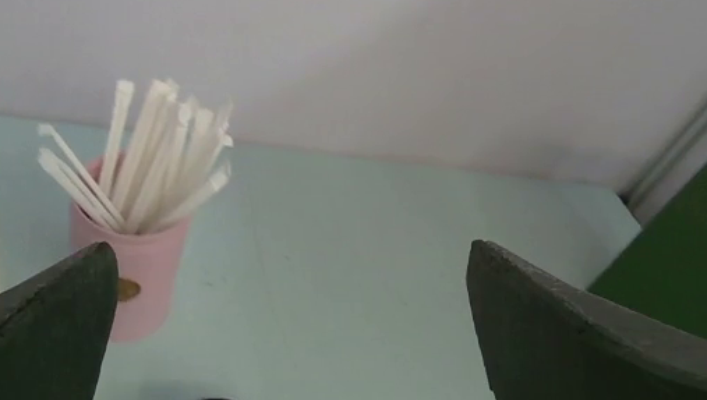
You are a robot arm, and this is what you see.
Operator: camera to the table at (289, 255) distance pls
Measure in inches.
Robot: ~28.6 inches
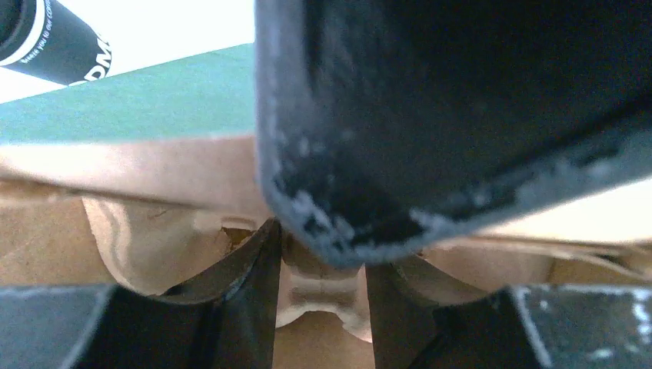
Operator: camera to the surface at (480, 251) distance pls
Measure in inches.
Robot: ~6.8 inches
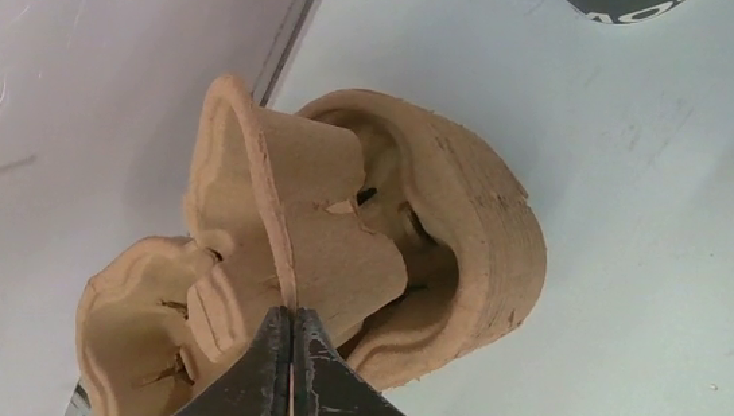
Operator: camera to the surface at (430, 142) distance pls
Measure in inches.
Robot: ~7.4 inches
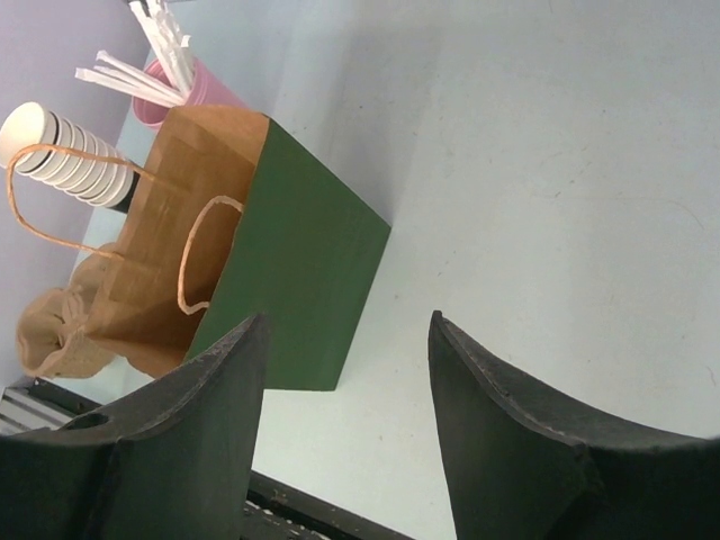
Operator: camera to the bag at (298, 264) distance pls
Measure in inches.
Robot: ~17.3 inches
